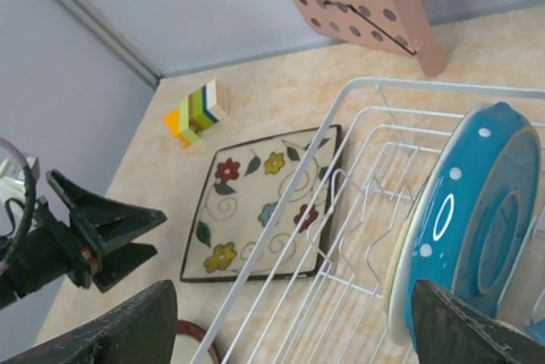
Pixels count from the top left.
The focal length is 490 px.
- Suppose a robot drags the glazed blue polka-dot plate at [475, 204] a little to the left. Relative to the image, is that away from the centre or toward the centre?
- Toward the centre
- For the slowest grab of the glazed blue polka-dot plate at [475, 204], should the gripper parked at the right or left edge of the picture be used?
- Left
